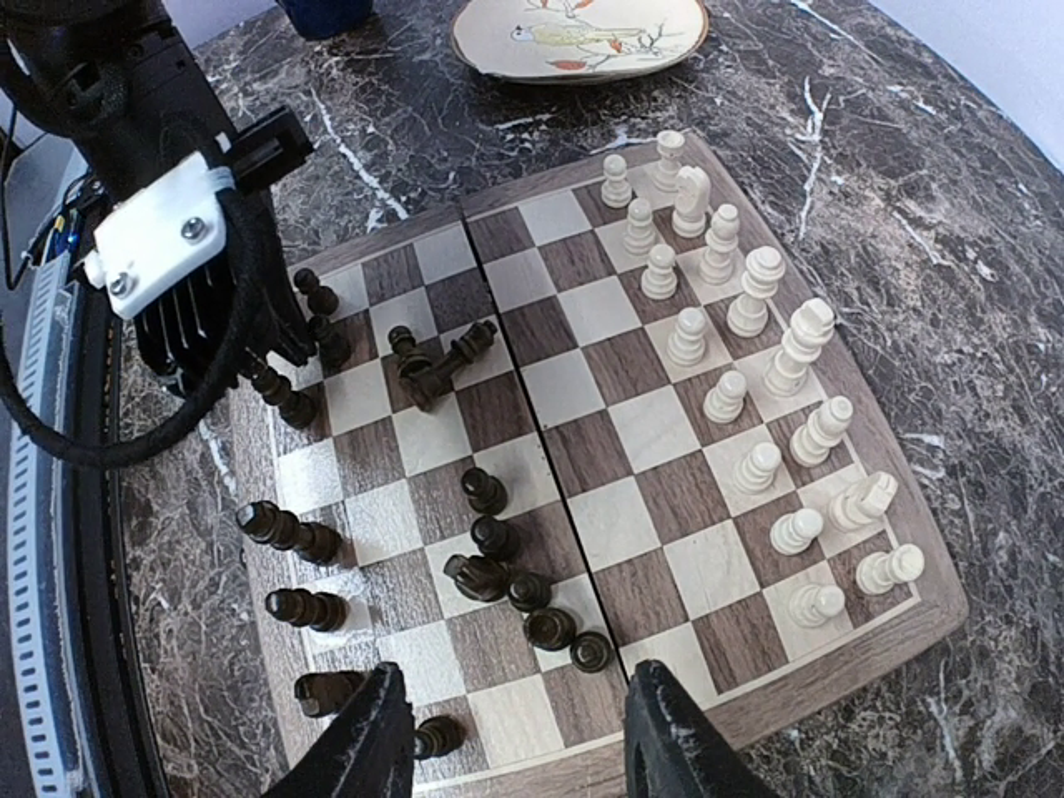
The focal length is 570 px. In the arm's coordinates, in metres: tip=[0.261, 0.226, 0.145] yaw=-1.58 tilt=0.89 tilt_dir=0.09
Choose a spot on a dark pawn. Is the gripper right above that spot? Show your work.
Dark pawn: pixel (301, 607)
Where the gripper would land: (559, 669)
Offset right in the picture ≈ -0.090 m
Offset up in the picture ≈ 0.020 m
Picture right, in the arm's axes = (cos(yaw), sin(yaw)) = (cos(-1.58), sin(-1.58)) = (-0.009, -1.000)
Picture up, in the arm's axes = (-sin(yaw), cos(yaw)) = (1.000, -0.009)
Move = offset right · picture right + offset up · picture up = -0.090 · (-0.009, -1.000) + 0.020 · (1.000, -0.009) = (0.021, 0.090) m
Target = tip + move = (0.261, 0.226) + (0.021, 0.090) = (0.282, 0.316) m
Distance to move = √(0.021² + 0.090²) = 0.092 m
Lined up (within 0.02 m)? 0.092 ≥ 0.02, so no
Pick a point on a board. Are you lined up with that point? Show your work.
Board: pixel (577, 411)
Where the gripper would land: (559, 669)
Offset right in the picture ≈ 0.010 m
Offset up in the picture ≈ 0.103 m
Picture right, in the arm's axes = (cos(yaw), sin(yaw)) = (cos(-1.58), sin(-1.58)) = (-0.009, -1.000)
Picture up, in the arm's axes = (-sin(yaw), cos(yaw)) = (1.000, -0.009)
Move = offset right · picture right + offset up · picture up = 0.010 · (-0.009, -1.000) + 0.103 · (1.000, -0.009) = (0.103, -0.011) m
Target = tip + move = (0.261, 0.226) + (0.103, -0.011) = (0.364, 0.215) m
Distance to move = √(0.103² + (-0.011)²) = 0.104 m
Lined up (within 0.02 m)? 0.104 ≥ 0.02, so no
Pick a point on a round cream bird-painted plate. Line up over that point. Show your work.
Round cream bird-painted plate: pixel (516, 40)
Where the gripper would land: (559, 669)
Offset right in the picture ≈ -0.016 m
Offset up in the picture ≈ 0.424 m
Picture right, in the arm's axes = (cos(yaw), sin(yaw)) = (cos(-1.58), sin(-1.58)) = (-0.009, -1.000)
Picture up, in the arm's axes = (-sin(yaw), cos(yaw)) = (1.000, -0.009)
Move = offset right · picture right + offset up · picture up = -0.016 · (-0.009, -1.000) + 0.424 · (1.000, -0.009) = (0.424, 0.012) m
Target = tip + move = (0.261, 0.226) + (0.424, 0.012) = (0.685, 0.238) m
Distance to move = √(0.424² + 0.012²) = 0.424 m
Lined up to begin with (within 0.02 m)? 0.424 ≥ 0.02, so no
